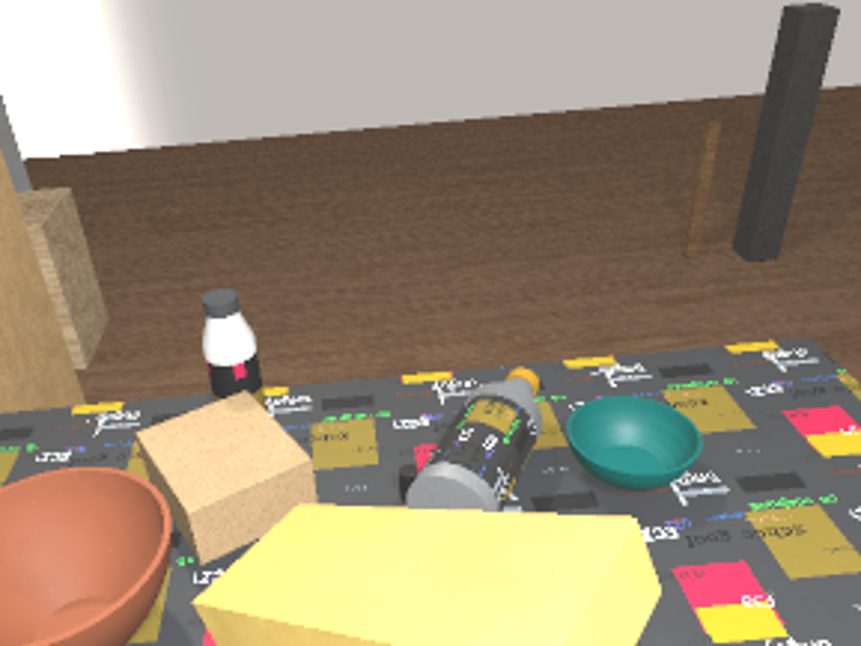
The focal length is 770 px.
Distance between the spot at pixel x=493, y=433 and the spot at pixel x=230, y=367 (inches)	9.2
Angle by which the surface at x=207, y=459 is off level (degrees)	0
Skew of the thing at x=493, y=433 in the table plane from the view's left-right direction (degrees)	67
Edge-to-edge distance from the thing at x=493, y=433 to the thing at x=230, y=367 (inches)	7.0
